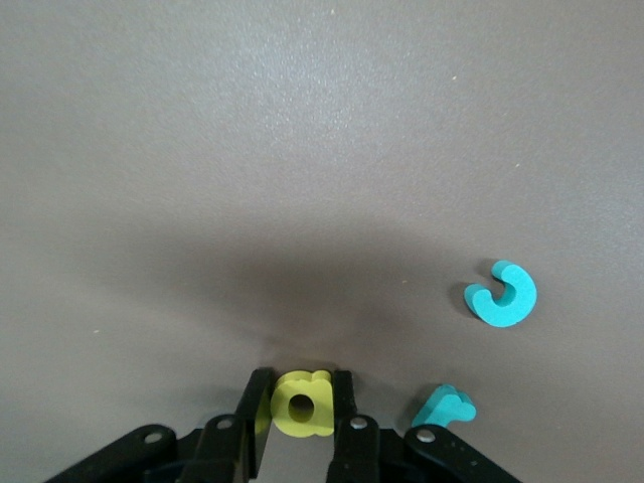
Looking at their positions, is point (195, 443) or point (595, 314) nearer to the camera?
point (195, 443)

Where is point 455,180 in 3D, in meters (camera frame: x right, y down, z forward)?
(0.049, -0.025, 0.147)

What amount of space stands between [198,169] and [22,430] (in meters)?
0.130

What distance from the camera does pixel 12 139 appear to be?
5.50 inches

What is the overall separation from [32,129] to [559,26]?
0.193m

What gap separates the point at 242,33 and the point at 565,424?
0.202 metres

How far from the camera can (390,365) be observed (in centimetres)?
15.9

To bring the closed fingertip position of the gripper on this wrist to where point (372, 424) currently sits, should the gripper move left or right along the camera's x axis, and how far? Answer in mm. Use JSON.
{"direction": "right", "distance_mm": 25}

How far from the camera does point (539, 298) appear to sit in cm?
15.5

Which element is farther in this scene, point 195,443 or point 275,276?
point 275,276

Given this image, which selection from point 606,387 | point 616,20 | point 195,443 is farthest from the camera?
point 606,387

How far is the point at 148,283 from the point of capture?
0.150m

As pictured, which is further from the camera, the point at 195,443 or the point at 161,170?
the point at 161,170

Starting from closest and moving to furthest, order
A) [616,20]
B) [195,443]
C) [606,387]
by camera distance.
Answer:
[195,443]
[616,20]
[606,387]

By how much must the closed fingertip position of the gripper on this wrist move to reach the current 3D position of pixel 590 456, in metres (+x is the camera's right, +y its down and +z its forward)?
(0.126, 0.029, 0.004)

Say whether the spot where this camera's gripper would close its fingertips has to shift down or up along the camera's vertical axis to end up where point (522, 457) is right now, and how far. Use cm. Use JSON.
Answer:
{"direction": "down", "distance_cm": 2.9}

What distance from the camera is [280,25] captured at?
5.35 inches

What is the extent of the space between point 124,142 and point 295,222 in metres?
0.069

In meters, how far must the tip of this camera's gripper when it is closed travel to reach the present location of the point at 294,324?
0.033

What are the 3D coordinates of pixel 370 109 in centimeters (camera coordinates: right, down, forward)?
(1.7, -5.0, 14.1)

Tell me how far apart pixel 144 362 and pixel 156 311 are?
0.022 metres

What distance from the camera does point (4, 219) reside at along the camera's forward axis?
0.145m

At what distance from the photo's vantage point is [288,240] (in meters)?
0.149

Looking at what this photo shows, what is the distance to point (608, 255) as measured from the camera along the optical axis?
153 mm

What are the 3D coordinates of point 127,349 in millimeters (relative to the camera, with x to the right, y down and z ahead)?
(-79, 41, 154)

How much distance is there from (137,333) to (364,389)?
94 millimetres

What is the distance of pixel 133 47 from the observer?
0.136m
